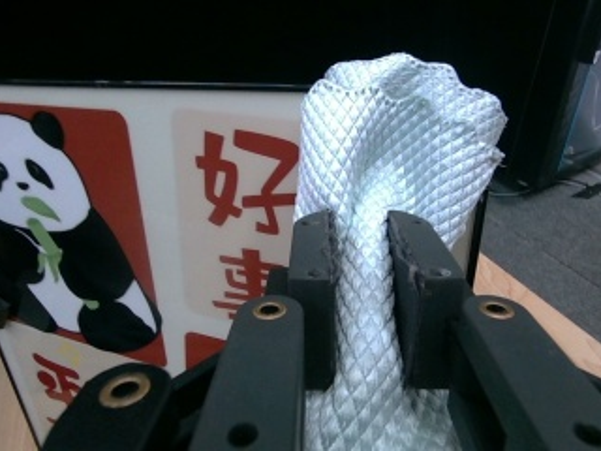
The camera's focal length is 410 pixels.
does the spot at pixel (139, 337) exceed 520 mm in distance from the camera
No.
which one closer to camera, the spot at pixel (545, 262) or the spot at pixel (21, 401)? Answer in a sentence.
Of the spot at pixel (545, 262) and the spot at pixel (21, 401), the one in front from the camera's view is the spot at pixel (21, 401).
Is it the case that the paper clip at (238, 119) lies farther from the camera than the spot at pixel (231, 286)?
I can't see the paper clip here.
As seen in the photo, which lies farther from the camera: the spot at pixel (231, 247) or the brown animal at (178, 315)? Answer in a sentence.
I can't answer that: there isn't a brown animal in the photo.
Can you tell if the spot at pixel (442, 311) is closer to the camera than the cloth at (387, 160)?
Yes.
